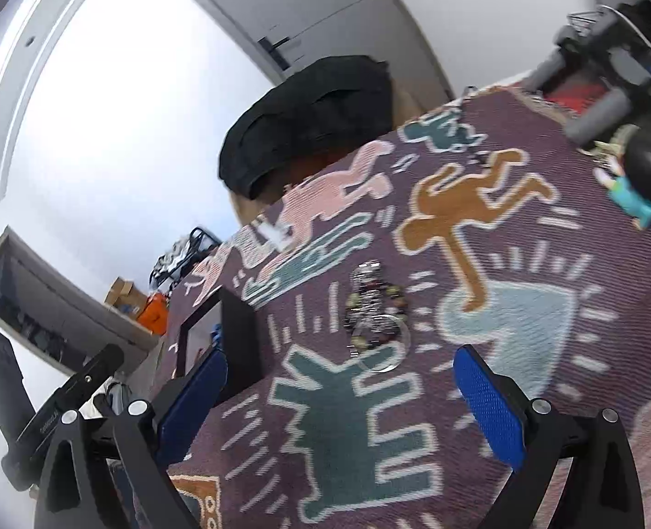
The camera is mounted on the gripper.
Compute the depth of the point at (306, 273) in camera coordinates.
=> 35.8 cm
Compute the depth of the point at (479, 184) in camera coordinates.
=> 26.8 cm
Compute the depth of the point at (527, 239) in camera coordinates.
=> 20.1 cm
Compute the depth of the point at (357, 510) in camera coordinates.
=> 15.4 cm
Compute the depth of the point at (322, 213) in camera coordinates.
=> 42.5 cm
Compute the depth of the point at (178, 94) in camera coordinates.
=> 128.5 cm
